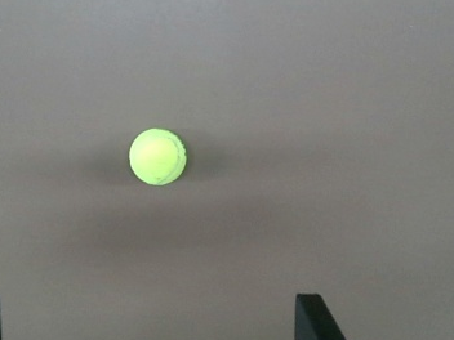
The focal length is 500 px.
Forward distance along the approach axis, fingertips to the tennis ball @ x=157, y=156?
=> Roughly 15.8 inches.
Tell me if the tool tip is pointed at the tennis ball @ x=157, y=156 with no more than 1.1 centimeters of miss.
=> No.
